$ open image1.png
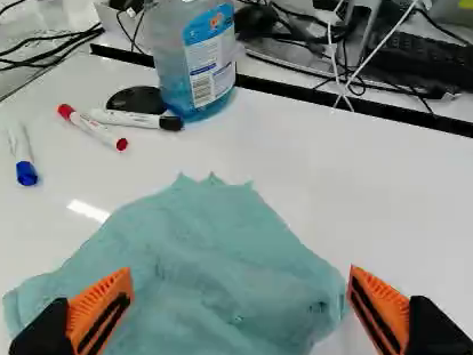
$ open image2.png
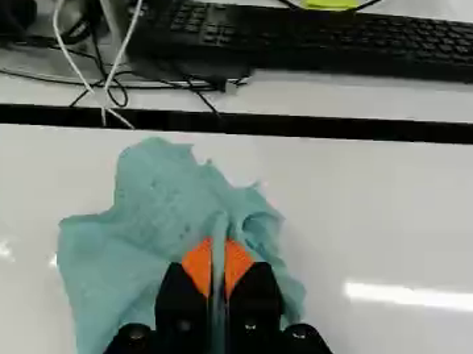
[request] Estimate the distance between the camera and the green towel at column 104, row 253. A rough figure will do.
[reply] 8 inches
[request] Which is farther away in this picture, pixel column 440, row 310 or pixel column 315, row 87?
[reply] pixel column 315, row 87
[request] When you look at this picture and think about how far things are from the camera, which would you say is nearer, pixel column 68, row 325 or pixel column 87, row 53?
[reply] pixel column 68, row 325
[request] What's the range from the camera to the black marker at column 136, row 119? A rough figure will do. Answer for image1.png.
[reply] 14 inches
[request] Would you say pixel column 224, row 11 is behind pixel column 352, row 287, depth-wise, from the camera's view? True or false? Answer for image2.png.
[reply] true
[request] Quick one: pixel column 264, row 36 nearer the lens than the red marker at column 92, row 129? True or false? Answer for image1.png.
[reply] false
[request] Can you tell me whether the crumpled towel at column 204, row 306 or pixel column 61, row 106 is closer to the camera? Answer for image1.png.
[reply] the crumpled towel at column 204, row 306
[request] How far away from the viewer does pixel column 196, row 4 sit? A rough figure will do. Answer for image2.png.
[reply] 17 inches
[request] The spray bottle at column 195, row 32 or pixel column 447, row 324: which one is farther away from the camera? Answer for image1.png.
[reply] the spray bottle at column 195, row 32
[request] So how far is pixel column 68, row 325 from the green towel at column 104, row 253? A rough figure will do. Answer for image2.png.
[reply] 3 inches
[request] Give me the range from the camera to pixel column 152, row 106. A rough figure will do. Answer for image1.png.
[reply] 15 inches
